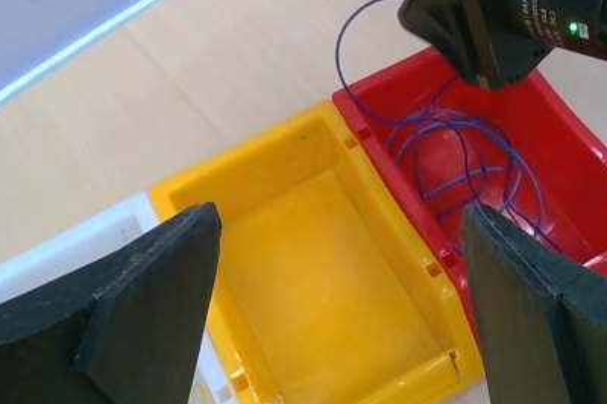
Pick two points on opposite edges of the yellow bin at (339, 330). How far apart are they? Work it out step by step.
Real size: about 12.3 cm
Edge pixels: (214, 345), (421, 241)
Size in the image = sqrt((421 - 214)^2 + (345 - 241)^2) = 232 px
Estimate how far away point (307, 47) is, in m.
0.476
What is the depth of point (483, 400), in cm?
35.9
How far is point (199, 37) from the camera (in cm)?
48.4
